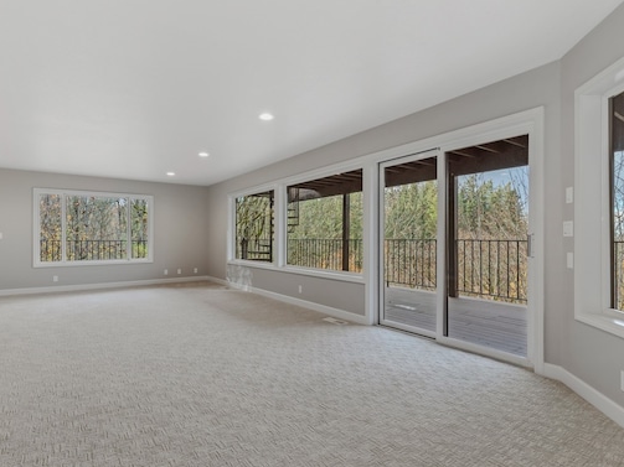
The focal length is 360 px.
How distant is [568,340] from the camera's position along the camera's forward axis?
2.66 meters

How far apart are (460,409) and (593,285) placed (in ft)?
4.17

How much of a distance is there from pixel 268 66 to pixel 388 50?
0.92 m

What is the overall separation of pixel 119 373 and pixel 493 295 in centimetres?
377

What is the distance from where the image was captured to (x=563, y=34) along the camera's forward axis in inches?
96.0

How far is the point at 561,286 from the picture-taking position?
8.97 feet

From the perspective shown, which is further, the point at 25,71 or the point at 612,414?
the point at 25,71

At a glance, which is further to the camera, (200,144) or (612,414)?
(200,144)

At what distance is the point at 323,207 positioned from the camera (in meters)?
5.63

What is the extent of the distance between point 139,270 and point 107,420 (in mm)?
6479

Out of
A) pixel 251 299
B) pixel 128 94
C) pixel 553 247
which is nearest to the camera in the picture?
pixel 553 247

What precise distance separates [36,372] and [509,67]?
453 cm

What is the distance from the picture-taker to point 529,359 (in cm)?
301

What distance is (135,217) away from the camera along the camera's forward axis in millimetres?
8086

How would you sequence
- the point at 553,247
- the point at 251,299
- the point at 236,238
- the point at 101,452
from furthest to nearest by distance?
1. the point at 236,238
2. the point at 251,299
3. the point at 553,247
4. the point at 101,452

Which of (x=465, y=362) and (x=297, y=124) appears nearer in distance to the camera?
(x=465, y=362)

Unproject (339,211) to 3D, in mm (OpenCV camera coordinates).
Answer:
(400, -326, 5340)

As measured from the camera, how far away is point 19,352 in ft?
11.0

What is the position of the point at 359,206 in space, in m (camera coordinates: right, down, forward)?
(0.64, -0.37, 4.89)

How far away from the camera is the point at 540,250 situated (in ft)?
9.47

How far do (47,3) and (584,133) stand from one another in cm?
348

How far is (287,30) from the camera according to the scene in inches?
92.4

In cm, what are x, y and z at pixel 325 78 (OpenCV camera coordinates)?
(11, -131, 306)
